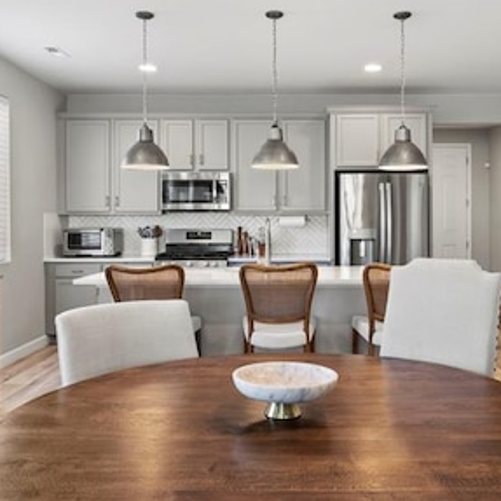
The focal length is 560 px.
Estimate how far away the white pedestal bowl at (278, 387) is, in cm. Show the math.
Opposite edges: (231, 379), (338, 379)
True span ≈ 24.5 cm
Apparent span = 338 − 231 = 107 px
Depth = focal length × true span ÷ apparent span = 560 × 24.5 ÷ 107 = 128.2 cm
